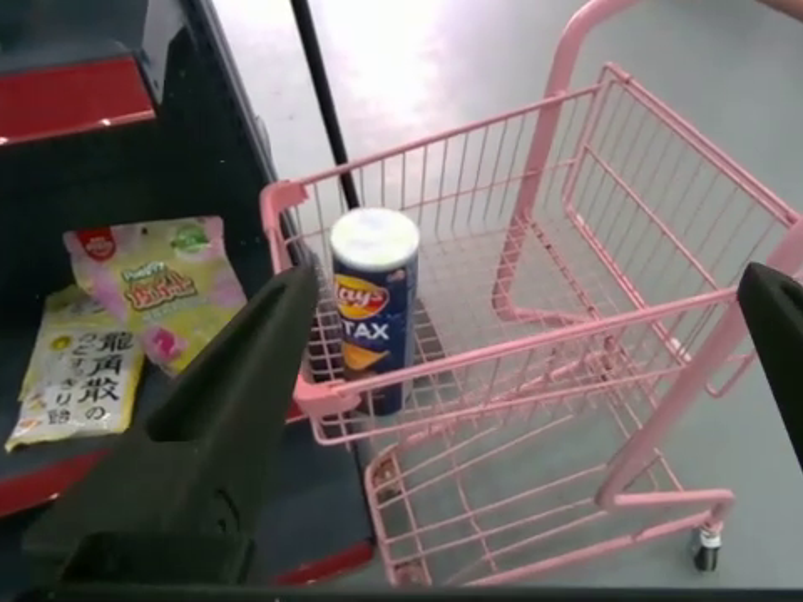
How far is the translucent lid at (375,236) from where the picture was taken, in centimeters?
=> 40.8cm
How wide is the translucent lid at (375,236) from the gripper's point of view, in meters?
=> 0.065m
